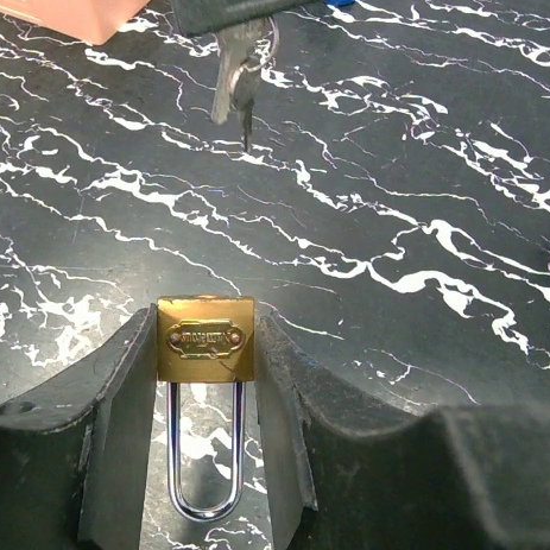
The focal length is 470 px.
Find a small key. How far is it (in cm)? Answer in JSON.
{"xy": [245, 83], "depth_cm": 13.1}
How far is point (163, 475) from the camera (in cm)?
23.5
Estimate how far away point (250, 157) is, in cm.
33.9
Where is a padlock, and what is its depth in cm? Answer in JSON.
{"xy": [204, 333], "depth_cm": 13.9}
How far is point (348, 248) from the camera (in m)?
0.298
